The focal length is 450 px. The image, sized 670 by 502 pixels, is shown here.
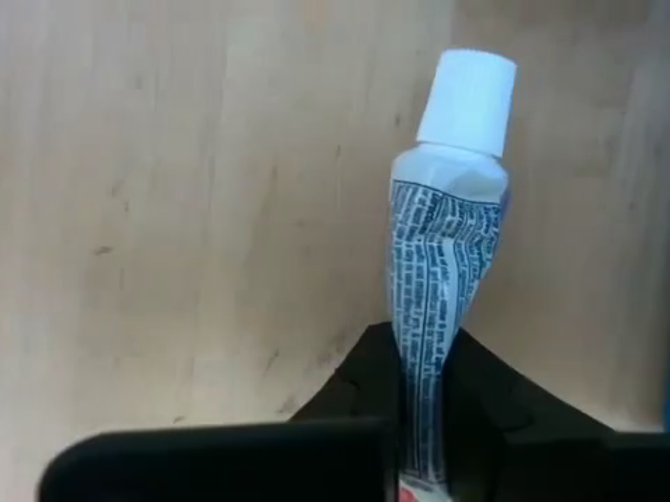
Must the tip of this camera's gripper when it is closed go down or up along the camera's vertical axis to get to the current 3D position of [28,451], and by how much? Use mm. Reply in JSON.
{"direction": "down", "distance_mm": 22}

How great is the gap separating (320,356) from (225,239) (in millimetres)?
33

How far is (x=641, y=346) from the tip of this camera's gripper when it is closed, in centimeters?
6.0

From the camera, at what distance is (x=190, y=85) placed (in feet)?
0.287

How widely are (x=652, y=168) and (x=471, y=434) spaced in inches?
3.08

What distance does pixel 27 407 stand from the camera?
97 millimetres

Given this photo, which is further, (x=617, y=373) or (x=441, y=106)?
(x=617, y=373)

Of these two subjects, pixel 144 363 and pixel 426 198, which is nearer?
pixel 426 198

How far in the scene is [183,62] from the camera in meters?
0.087

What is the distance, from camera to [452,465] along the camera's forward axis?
0.079 metres

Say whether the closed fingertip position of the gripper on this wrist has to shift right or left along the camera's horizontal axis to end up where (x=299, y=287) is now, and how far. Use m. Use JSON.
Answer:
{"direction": "left", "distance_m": 0.027}

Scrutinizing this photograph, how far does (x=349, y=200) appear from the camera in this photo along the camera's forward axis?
0.095 meters

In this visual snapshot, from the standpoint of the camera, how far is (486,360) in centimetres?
7.9

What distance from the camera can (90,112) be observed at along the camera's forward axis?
87 mm

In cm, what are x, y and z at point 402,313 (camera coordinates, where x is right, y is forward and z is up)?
(1.2, 8.1, -1.1)

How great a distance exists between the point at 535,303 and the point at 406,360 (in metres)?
0.042

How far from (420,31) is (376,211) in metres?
0.037

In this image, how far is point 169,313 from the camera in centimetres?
9.6

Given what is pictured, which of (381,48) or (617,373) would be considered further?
(617,373)

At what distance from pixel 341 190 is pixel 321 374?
4.1cm

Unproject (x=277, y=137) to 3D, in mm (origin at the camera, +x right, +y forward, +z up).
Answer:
(-11, 91, 22)

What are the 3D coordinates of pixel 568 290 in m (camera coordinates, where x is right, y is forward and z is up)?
(0.056, 0.104, -0.010)

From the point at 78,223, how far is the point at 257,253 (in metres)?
0.034

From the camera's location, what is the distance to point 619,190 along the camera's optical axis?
0.100m

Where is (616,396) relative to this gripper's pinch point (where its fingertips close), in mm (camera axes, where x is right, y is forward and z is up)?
(54, 3, -18)
